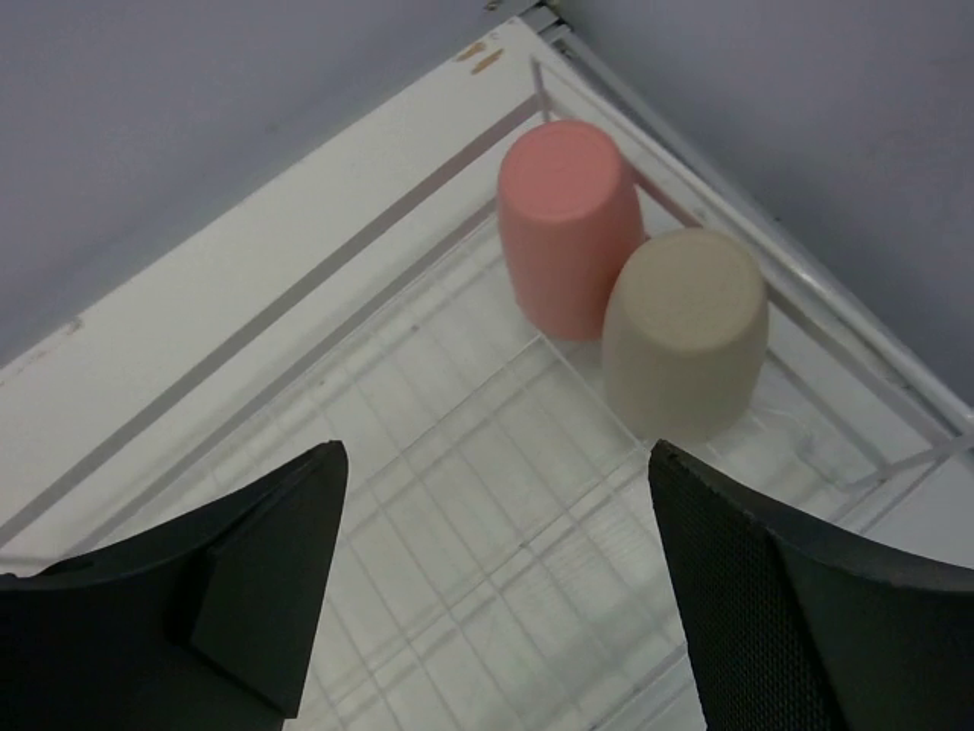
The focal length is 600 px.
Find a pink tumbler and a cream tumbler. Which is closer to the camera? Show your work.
Pink tumbler: at (566, 191), depth ≈ 24.9 cm
Cream tumbler: at (685, 338), depth ≈ 21.9 cm
Depths: 21.9 < 24.9
Answer: cream tumbler
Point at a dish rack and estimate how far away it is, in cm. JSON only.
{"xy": [498, 597], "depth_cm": 34.8}
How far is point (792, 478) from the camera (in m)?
0.334
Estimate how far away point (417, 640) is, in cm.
35.1
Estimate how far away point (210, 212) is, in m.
0.506
